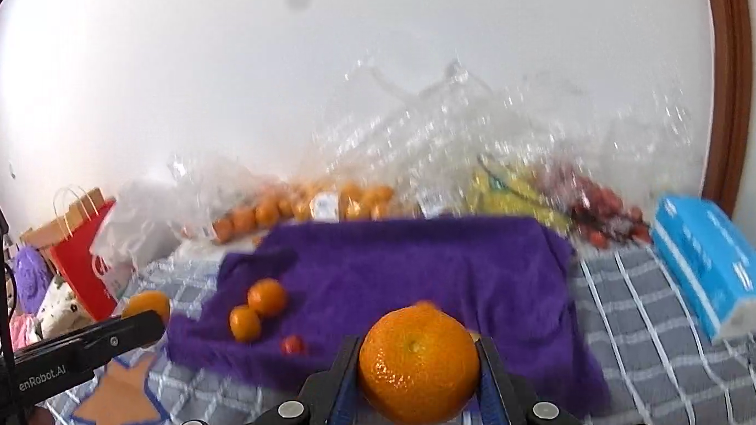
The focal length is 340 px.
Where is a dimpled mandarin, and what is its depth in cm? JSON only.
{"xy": [419, 364], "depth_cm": 9.7}
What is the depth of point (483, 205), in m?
0.400
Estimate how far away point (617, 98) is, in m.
0.401
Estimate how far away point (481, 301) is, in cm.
29.8
